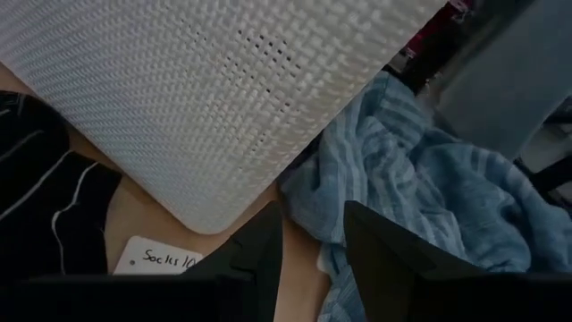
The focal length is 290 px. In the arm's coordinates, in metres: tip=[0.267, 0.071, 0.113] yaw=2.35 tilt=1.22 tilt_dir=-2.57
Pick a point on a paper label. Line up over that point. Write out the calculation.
Paper label: at (157, 259)
Spot straight below the gripper: (212, 313)
Gap right in the picture ≈ -0.041 m
Gap up in the picture ≈ 0.025 m
Picture right, in the arm's axes = (cos(yaw), sin(yaw)) = (cos(2.35), sin(2.35)) = (-0.703, 0.711)
Picture up, in the arm's axes = (-sin(yaw), cos(yaw)) = (-0.711, -0.703)
Move = gap right × picture right + gap up × picture up = -0.041 × (-0.703, 0.711) + 0.025 × (-0.711, -0.703) = (0.011, -0.047) m
Goal = tip + move = (0.267, 0.071) + (0.011, -0.047) = (0.278, 0.024) m
Distance to move = √(0.011² + (-0.047)²) = 0.048 m
Already lined up (within 0.02 m)? 0.048 ≥ 0.02, so no
